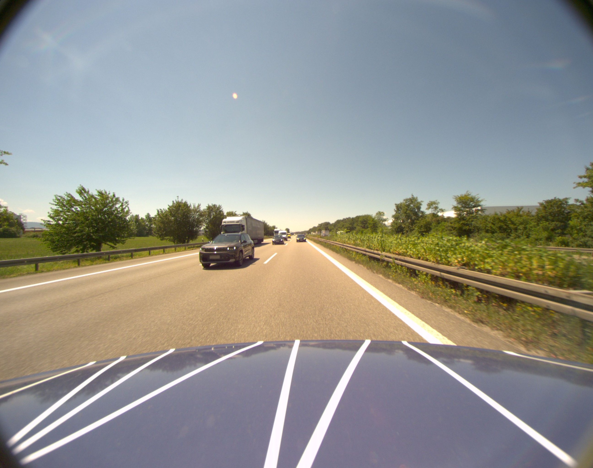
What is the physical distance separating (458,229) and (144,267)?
40.4m

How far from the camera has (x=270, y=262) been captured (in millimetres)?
12014

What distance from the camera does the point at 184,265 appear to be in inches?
468

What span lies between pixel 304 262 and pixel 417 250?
6.27m

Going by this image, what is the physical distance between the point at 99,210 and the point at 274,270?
62.9 ft

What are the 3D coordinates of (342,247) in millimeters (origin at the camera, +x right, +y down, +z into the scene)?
(3461, 844, 16221)

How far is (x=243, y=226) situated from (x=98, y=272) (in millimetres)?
15597

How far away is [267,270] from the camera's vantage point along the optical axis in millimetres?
9464

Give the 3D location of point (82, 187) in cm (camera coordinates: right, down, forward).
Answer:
(-1975, -447, 1907)

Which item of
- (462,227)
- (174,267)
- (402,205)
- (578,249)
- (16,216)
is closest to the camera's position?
(174,267)

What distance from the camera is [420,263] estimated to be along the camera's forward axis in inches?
259

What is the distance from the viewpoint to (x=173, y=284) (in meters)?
7.36

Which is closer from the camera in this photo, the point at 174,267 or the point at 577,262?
the point at 577,262

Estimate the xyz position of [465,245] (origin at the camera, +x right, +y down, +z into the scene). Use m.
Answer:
(4.46, 0.23, 5.53)

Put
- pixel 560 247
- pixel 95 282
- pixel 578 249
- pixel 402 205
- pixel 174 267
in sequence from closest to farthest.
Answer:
pixel 95 282
pixel 174 267
pixel 578 249
pixel 560 247
pixel 402 205

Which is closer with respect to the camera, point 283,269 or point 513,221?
point 283,269

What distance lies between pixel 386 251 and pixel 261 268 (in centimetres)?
577

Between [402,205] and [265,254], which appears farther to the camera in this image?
[402,205]

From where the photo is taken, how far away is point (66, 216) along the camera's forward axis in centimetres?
1728

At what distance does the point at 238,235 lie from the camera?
24.5 m

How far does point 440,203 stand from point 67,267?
53.1 metres

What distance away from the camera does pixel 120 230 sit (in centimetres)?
1995

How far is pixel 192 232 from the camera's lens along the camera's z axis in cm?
3264
